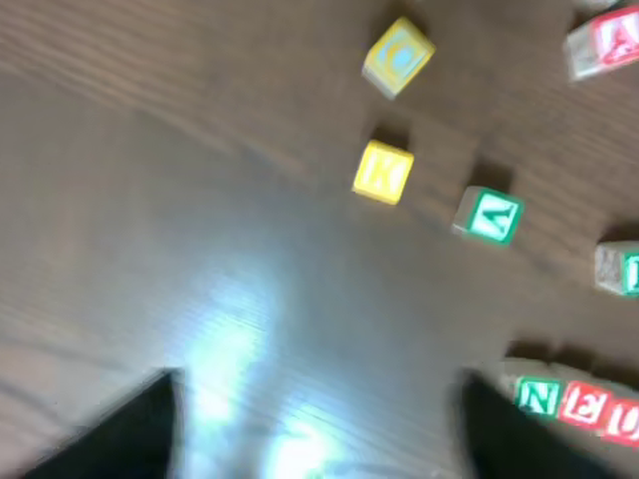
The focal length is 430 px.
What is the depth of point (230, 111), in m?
0.298
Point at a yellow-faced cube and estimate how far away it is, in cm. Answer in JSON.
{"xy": [402, 51], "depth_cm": 26.0}
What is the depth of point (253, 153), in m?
0.302
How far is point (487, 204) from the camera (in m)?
0.272
